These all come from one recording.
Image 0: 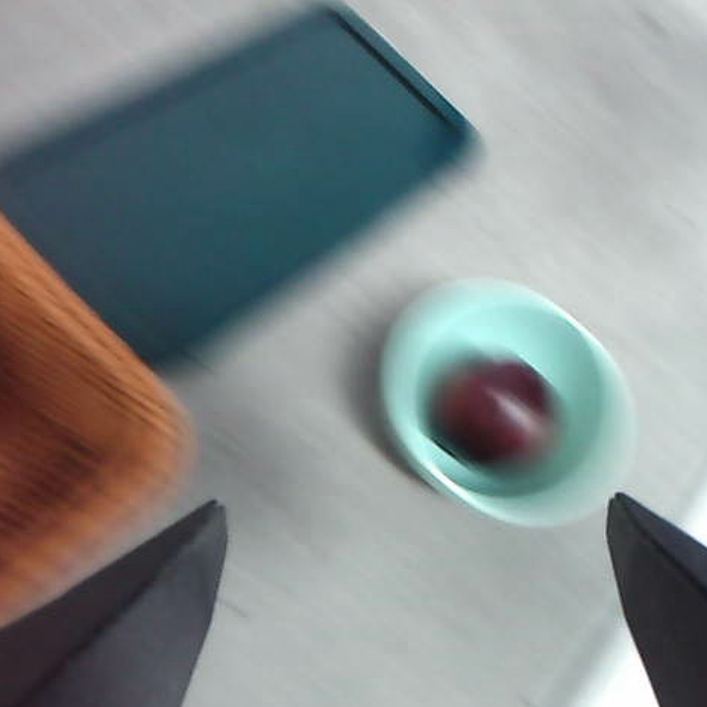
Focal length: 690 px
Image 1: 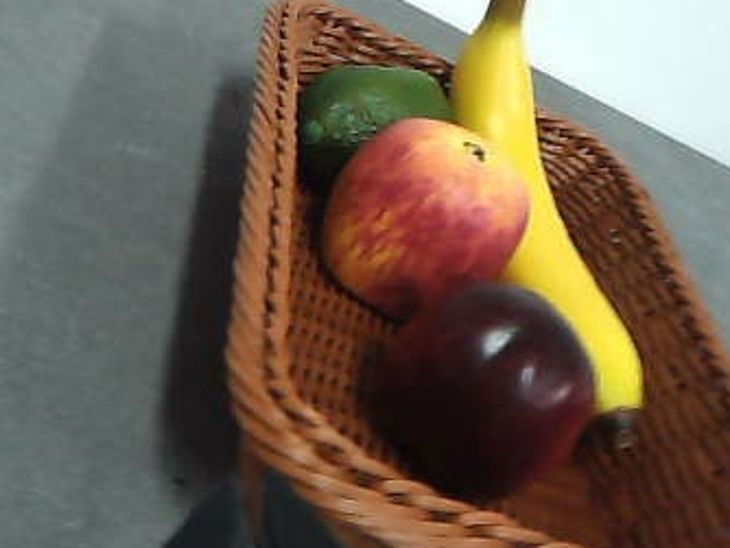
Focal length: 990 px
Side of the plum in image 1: right.
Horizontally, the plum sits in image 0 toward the right.
